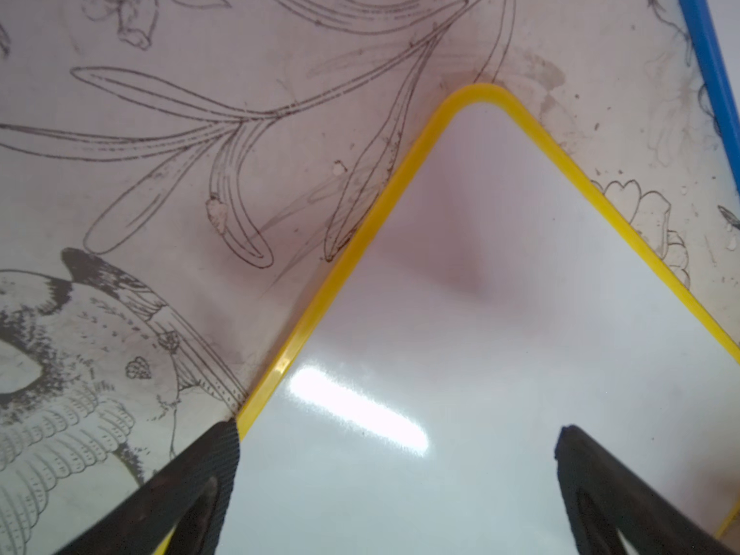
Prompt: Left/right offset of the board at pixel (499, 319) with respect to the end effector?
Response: Approximately 43 mm right.

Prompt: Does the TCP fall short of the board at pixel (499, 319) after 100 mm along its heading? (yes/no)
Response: No

